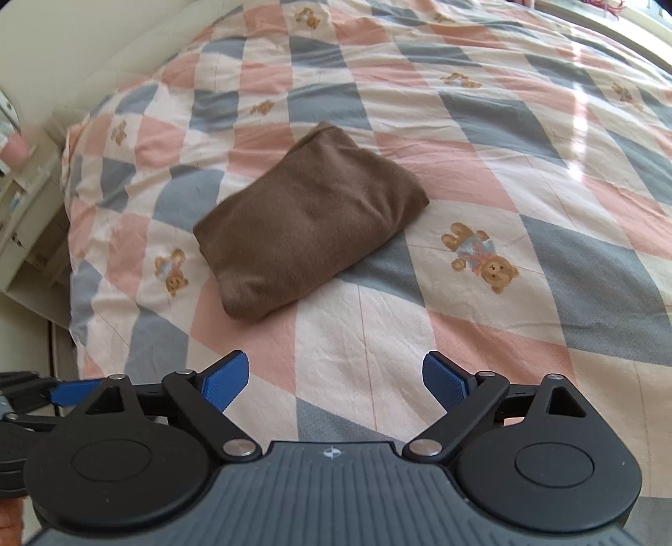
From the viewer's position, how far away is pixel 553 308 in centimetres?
23.5

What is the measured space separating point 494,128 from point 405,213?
8.63 inches

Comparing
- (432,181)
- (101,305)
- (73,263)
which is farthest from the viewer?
(73,263)

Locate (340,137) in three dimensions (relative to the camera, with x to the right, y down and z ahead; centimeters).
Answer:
(1.0, -18.7, 36.7)

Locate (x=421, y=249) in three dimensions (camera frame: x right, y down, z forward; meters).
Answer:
(0.088, -0.036, 0.306)

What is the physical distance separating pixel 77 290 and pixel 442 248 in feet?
1.98

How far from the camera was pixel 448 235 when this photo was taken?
299mm

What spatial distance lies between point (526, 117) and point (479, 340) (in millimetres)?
346

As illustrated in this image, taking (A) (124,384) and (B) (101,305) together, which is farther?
(B) (101,305)

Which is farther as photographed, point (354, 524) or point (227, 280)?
point (227, 280)

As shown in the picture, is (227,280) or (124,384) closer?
(124,384)

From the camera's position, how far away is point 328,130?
1.189ft

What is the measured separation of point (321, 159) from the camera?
13.38 inches

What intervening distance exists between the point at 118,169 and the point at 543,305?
78.1 cm

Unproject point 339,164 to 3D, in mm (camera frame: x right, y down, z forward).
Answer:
(7, -136, 337)

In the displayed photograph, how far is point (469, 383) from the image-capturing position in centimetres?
9.7

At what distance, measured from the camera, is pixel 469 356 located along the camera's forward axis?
0.25 m

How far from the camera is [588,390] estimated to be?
0.627 feet

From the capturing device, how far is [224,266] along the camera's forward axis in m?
0.32

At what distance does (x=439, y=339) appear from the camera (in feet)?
0.86

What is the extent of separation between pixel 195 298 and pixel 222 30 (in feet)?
2.82

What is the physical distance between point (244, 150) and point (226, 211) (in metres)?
0.18

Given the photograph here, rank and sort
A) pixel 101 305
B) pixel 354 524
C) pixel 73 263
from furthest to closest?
pixel 73 263 → pixel 101 305 → pixel 354 524
